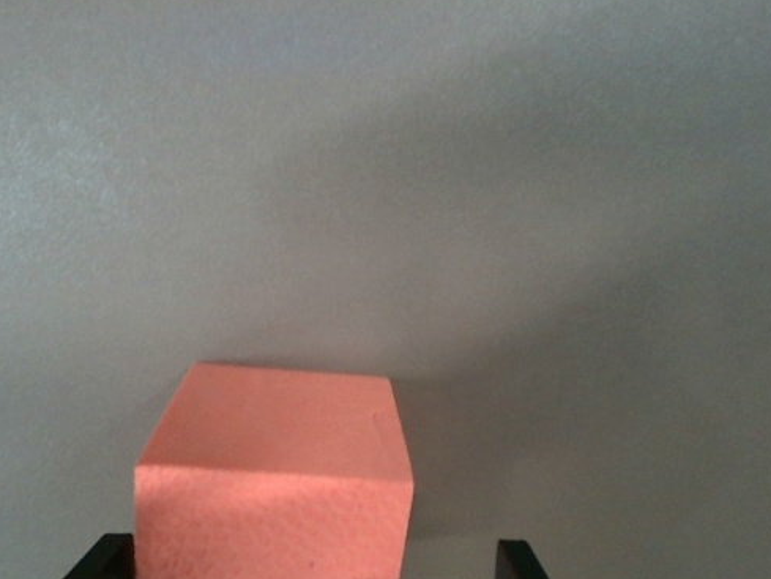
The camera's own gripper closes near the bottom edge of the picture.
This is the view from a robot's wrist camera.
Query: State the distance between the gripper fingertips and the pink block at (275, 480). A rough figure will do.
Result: 49 mm
